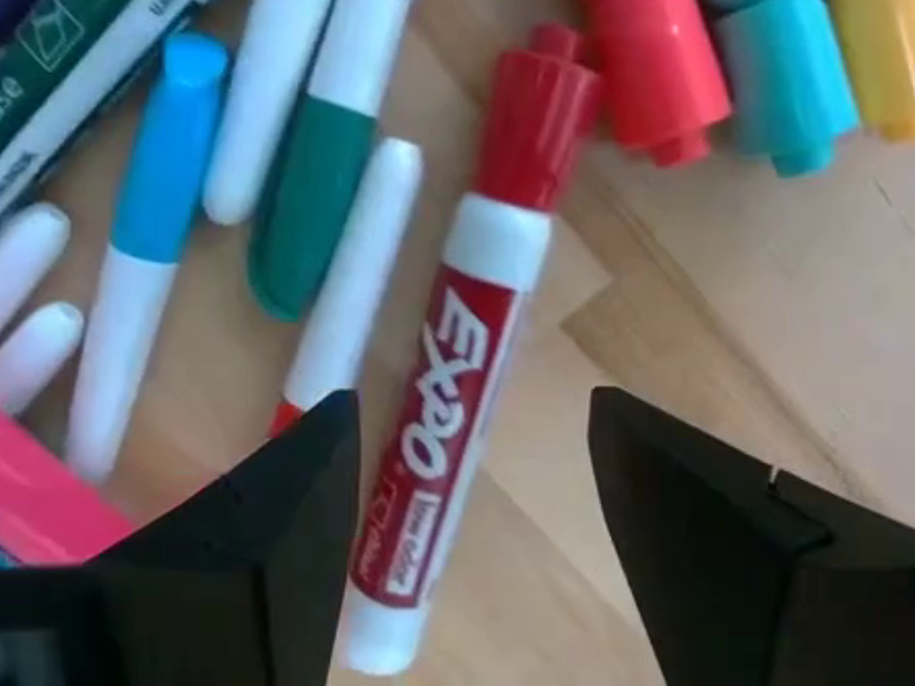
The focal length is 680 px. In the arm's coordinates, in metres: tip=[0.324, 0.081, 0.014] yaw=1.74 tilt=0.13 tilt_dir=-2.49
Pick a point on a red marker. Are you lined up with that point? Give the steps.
Red marker: at (457, 364)
Where the gripper would land: (490, 407)
Gap right in the image ~ -0.006 m
Gap up in the image ~ 0.008 m
Image right, in the arm's axes = (cos(yaw), sin(yaw)) = (cos(1.74), sin(1.74)) = (-0.168, 0.986)
Image up, in the arm's axes = (-sin(yaw), cos(yaw)) = (-0.986, -0.168)
Move = gap right * image right + gap up * image up = -0.006 * (-0.168, 0.986) + 0.008 * (-0.986, -0.168) = (-0.007, -0.007) m
Goal = tip + move = (0.324, 0.081) + (-0.007, -0.007) = (0.317, 0.074) m
Distance to move = sqrt((-0.007)**2 + (-0.007)**2) = 0.010 m
Lined up (within 0.02 m)? 0.010 < 0.02, so yes
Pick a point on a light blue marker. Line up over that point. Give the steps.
Light blue marker: at (145, 253)
Where the gripper would land: (490, 407)
Gap right in the image ~ -0.059 m
Gap up in the image ~ 0.026 m
Image right, in the arm's axes = (cos(yaw), sin(yaw)) = (cos(1.74), sin(1.74)) = (-0.168, 0.986)
Image up, in the arm's axes = (-sin(yaw), cos(yaw)) = (-0.986, -0.168)
Move = gap right * image right + gap up * image up = -0.059 * (-0.168, 0.986) + 0.026 * (-0.986, -0.168) = (-0.016, -0.063) m
Goal = tip + move = (0.324, 0.081) + (-0.016, -0.063) = (0.308, 0.018) m
Distance to move = sqrt((-0.016)**2 + (-0.063)**2) = 0.065 m
Already lined up (within 0.02 m)? 0.065 >= 0.02, so no
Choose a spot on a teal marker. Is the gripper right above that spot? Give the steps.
Teal marker: at (321, 170)
Where the gripper would land: (490, 407)
Gap right in the image ~ -0.029 m
Gap up in the image ~ 0.040 m
Image right, in the arm's axes = (cos(yaw), sin(yaw)) = (cos(1.74), sin(1.74)) = (-0.168, 0.986)
Image up, in the arm's axes = (-sin(yaw), cos(yaw)) = (-0.986, -0.168)
Move = gap right * image right + gap up * image up = -0.029 * (-0.168, 0.986) + 0.040 * (-0.986, -0.168) = (-0.035, -0.035) m
Goal = tip + move = (0.324, 0.081) + (-0.035, -0.035) = (0.289, 0.046) m
Distance to move = sqrt((-0.035)**2 + (-0.035)**2) = 0.049 m
Lined up (within 0.02 m)? 0.049 >= 0.02, so no
